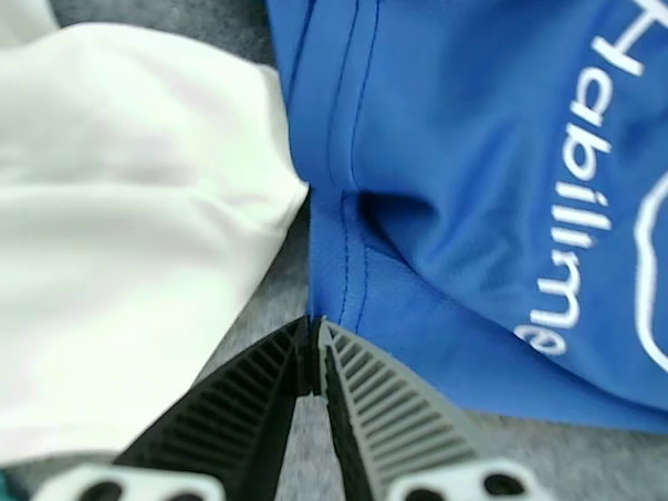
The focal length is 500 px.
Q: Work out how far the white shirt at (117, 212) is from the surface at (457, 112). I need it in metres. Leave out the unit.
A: 0.096
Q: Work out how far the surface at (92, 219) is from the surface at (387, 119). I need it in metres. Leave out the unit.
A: 0.083
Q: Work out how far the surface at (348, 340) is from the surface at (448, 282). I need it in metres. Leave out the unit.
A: 0.044
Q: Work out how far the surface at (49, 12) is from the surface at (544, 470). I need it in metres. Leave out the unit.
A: 0.220
